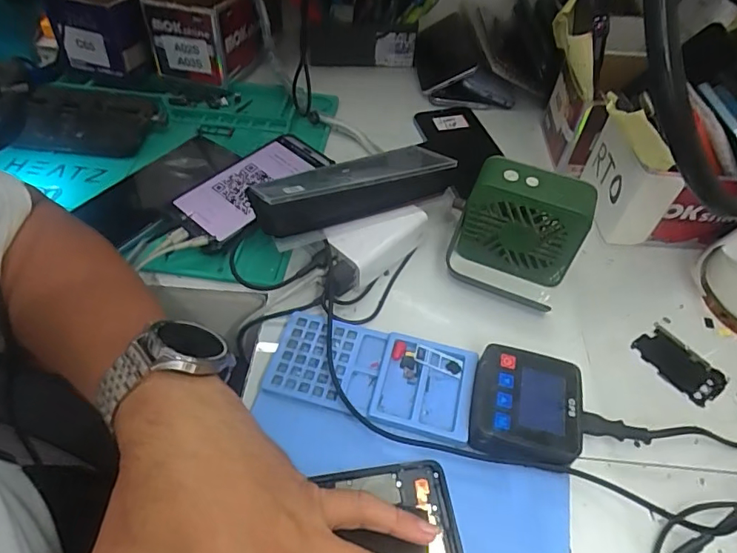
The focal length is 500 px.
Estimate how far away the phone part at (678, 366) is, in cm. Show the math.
Edges: (640, 335), (718, 395)
Actual span ≈ 7.9 cm
Apparent span = √((718 − 640)² + (395 − 335)²) = 98 px
Depth = focal length × actual span ÷ apparent span = 500 × 7.9 ÷ 98 = 40.3 cm
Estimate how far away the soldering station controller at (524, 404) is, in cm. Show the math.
Edges: (526, 350), (526, 461)
Actual span ≈ 7.7 cm
Apparent span = 461 − 350 = 111 px
Depth = focal length × actual span ÷ apparent span = 500 × 7.7 ÷ 111 = 34.7 cm
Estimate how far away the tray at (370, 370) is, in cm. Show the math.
Edges: (273, 351), (470, 404)
Actual span ≈ 15.1 cm
Apparent span = √((470 − 273)² + (404 − 351)²) = 204 px
Depth = focal length × actual span ÷ apparent span = 500 × 15.1 ÷ 204 = 37.0 cm
